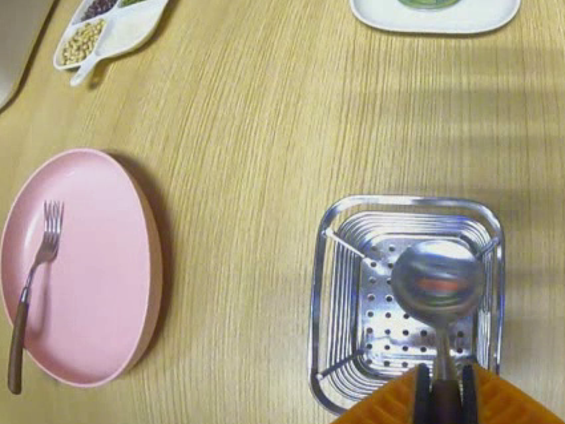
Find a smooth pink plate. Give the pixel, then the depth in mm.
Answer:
[111,271], 327 mm

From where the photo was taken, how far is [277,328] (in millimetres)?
276

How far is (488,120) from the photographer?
25.6 centimetres

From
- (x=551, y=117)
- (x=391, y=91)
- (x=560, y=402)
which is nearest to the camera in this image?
(x=560, y=402)

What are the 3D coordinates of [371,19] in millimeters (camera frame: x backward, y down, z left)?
(-307, -173, -59)

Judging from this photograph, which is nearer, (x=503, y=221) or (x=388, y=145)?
(x=503, y=221)

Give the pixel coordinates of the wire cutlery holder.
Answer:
(343, 285)

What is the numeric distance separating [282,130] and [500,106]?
15.4cm

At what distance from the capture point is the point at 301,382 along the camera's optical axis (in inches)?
10.29

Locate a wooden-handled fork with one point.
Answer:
(16, 348)

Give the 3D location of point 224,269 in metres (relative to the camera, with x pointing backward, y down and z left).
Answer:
(-0.300, 0.044, 0.042)

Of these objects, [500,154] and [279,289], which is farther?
[279,289]

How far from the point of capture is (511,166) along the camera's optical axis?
0.24m

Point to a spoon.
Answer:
(438,285)

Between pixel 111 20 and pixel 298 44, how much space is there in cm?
23.8

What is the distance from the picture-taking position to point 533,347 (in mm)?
210

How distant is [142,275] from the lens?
0.31 m

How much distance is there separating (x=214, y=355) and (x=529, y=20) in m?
0.36

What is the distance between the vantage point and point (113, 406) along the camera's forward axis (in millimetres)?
316

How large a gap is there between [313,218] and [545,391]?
0.19m

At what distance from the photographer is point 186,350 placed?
0.972 feet
